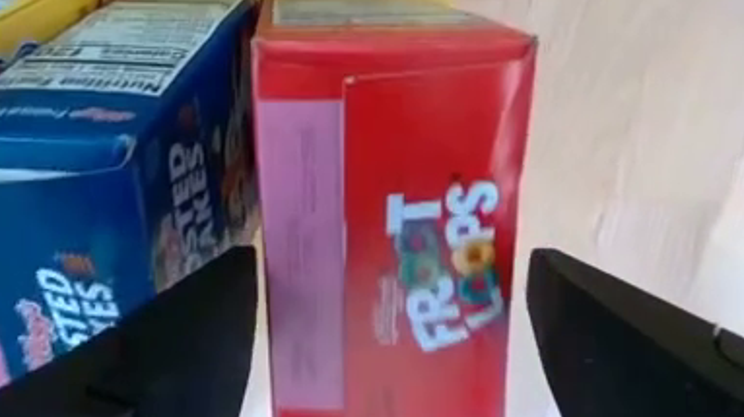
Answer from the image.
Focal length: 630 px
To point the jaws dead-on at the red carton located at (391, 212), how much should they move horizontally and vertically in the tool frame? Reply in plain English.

Needs 0.2cm left and 1.3cm up to point at the red carton located at (391, 212).

